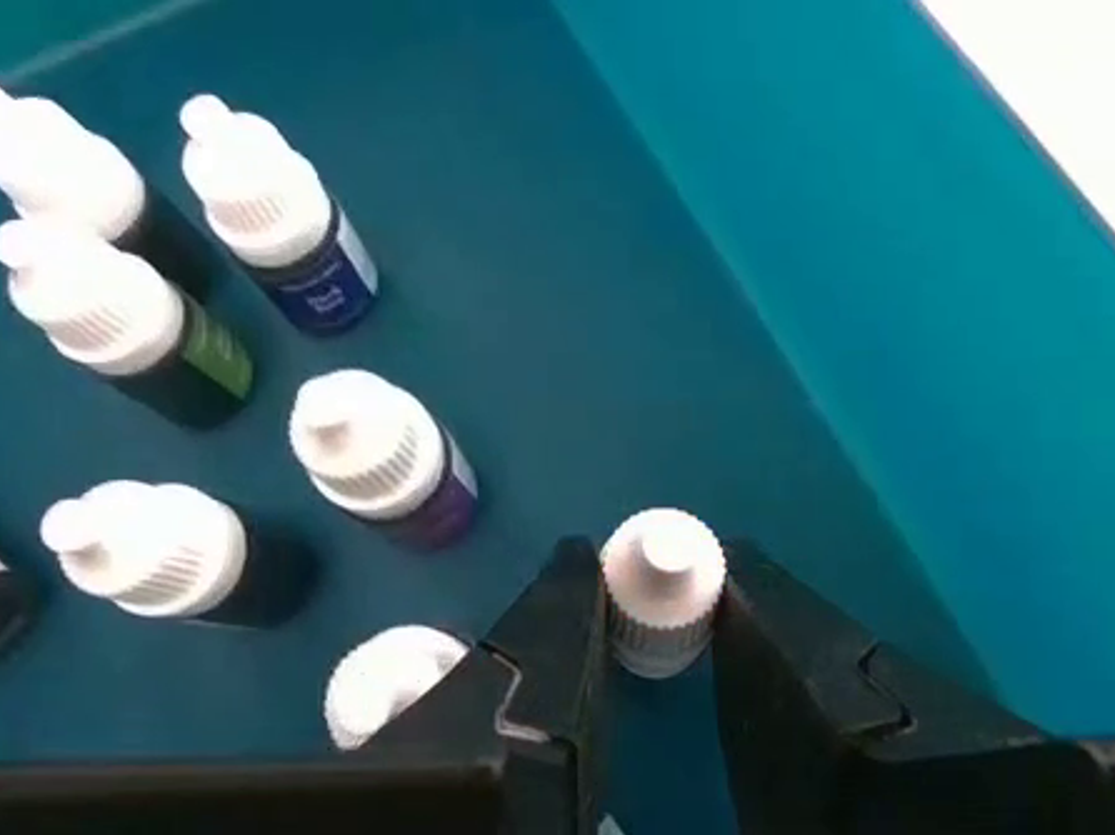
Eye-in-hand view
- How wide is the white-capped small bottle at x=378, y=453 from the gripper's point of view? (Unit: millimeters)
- 18 millimeters
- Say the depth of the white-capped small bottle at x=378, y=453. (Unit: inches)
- 4.0 inches
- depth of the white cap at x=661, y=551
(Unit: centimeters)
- 9.4 centimeters
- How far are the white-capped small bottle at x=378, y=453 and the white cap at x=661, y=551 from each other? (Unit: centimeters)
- 3.7 centimeters
